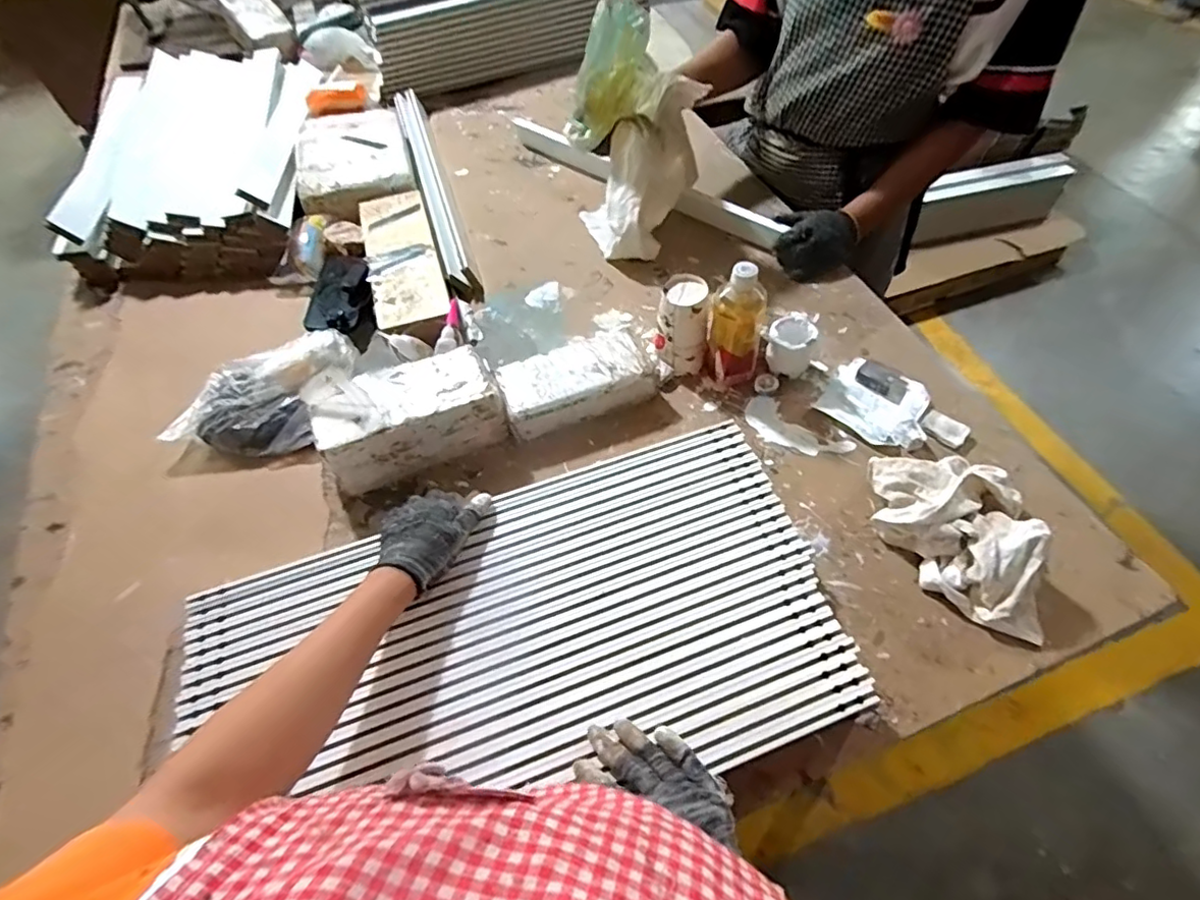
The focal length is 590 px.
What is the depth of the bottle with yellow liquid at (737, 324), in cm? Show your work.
Opposite edges: (745, 261), (727, 387)
Real size across the line of sight ≈ 16.9 cm
Apparent size = √((745 - 727)² + (387 - 261)²) = 127 px
Depth = focal length × real size / apparent size = 590 × 16.9 / 127 = 78.5 cm
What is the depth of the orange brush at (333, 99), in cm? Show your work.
Opposite edges: (306, 102), (368, 95)
Real size across the line of sight ≈ 12.8 cm
Apparent size = √((368 - 306)² + (102 - 95)²) = 62 px
Depth = focal length × real size / apparent size = 590 × 12.8 / 62 = 121.8 cm
